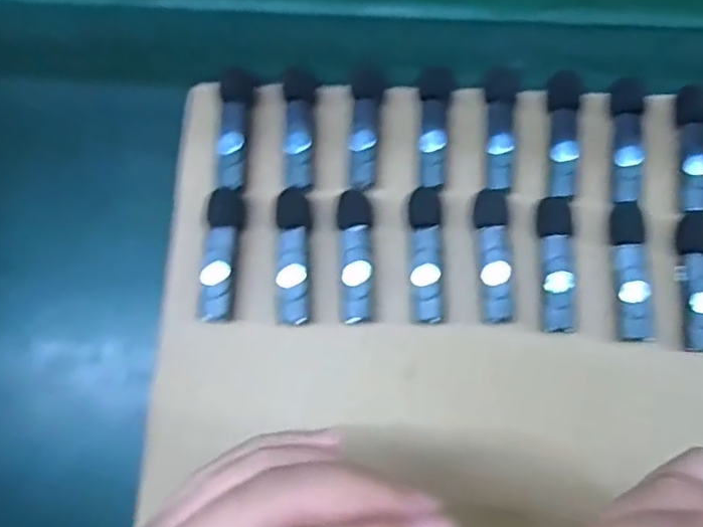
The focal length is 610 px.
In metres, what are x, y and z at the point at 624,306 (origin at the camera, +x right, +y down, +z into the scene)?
(0.126, 0.020, 0.272)

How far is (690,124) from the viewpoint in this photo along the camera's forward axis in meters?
0.286

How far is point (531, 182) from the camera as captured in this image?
0.297 meters

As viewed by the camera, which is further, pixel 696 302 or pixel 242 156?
pixel 242 156

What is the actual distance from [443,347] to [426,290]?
30 millimetres

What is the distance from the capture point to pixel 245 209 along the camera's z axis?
0.314m

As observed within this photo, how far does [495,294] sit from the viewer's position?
0.280 m

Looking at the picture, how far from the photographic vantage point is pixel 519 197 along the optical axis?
297 millimetres

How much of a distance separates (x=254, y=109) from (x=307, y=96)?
28 mm

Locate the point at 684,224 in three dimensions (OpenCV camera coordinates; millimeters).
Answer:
(159, -19, 278)

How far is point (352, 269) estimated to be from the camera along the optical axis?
29.1 centimetres

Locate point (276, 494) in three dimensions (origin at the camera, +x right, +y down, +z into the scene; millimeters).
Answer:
(-20, 61, 167)

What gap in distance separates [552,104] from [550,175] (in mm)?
39

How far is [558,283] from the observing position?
275 mm

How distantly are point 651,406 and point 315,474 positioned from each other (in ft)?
0.550

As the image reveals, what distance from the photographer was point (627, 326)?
0.885 ft

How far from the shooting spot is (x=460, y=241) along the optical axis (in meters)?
0.299

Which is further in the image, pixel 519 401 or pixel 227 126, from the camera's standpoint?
pixel 227 126

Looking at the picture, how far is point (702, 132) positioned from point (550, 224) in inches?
3.55

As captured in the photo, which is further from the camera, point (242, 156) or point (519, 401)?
point (242, 156)

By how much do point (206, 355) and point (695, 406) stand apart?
228mm
